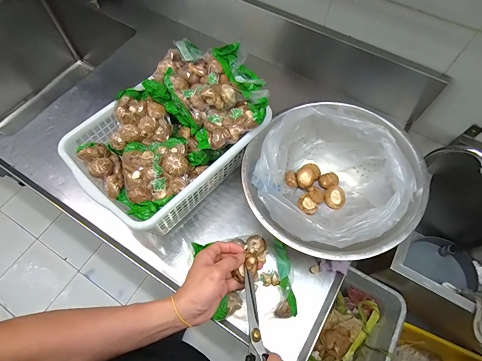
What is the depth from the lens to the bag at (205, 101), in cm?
59.9
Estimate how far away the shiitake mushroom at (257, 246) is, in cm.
59.6
